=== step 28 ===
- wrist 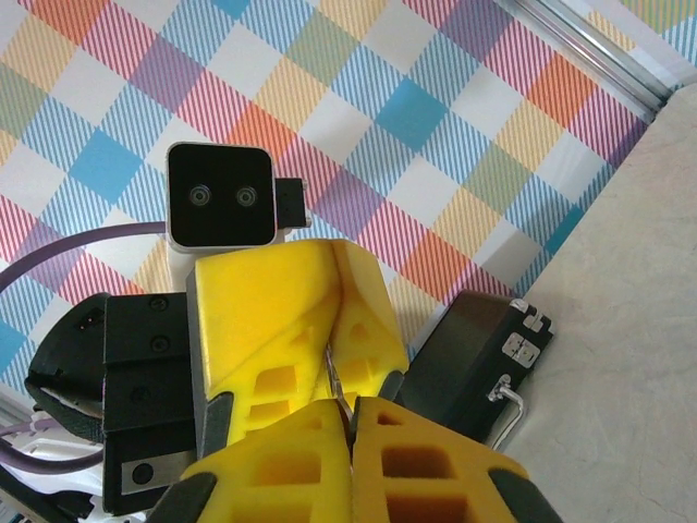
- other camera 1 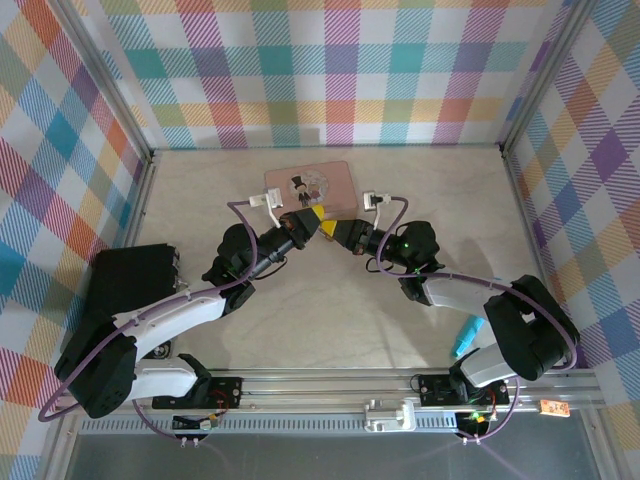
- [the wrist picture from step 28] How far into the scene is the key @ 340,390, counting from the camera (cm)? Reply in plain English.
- From where the picture was taken, the key @ 340,390 is about 9.5 cm away.
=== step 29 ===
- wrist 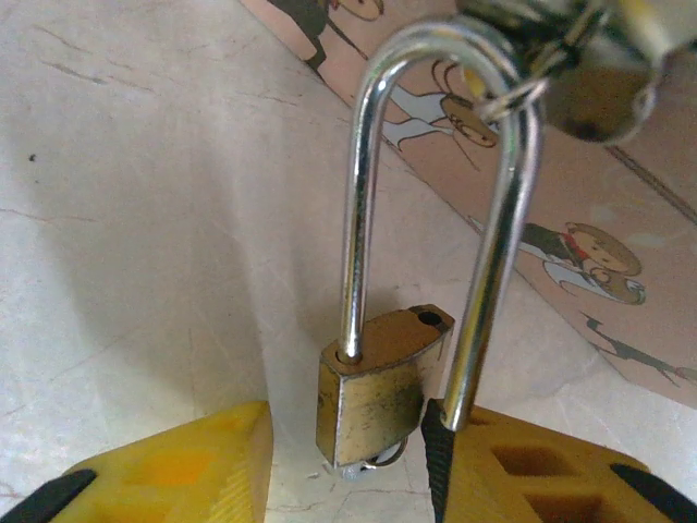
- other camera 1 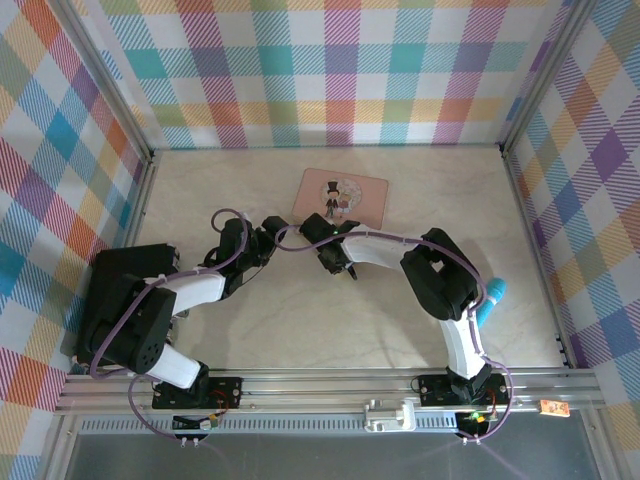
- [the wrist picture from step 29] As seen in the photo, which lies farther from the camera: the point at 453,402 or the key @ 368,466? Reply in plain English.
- Comparing the key @ 368,466 and the point at 453,402, the more distant object is the key @ 368,466.
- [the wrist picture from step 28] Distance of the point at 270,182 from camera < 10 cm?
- Nope
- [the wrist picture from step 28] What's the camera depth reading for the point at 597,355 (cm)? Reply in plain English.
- The distance between the camera and the point at 597,355 comes out to 43.3 cm.
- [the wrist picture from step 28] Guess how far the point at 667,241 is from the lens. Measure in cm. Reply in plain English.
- From where the picture was taken, the point at 667,241 is about 44.7 cm away.
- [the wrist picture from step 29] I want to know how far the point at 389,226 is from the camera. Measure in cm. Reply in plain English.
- The range from the camera to the point at 389,226 is 9.8 cm.
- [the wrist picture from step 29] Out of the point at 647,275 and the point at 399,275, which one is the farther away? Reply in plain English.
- When the point at 647,275 and the point at 399,275 are compared by camera distance, the farther is the point at 399,275.
